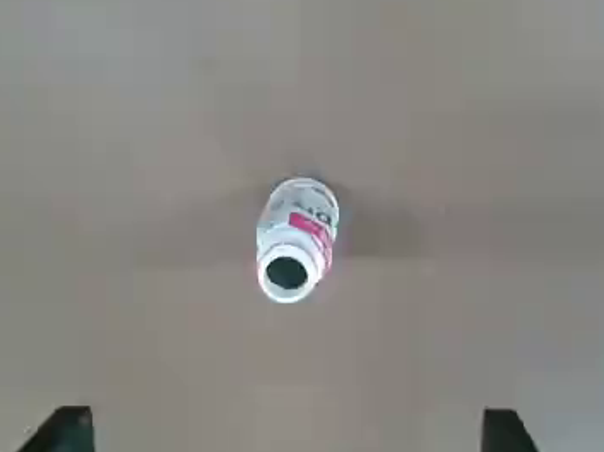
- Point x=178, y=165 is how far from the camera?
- 24.7 inches
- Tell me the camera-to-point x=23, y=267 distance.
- 26.1 inches
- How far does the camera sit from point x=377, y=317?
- 25.7 inches
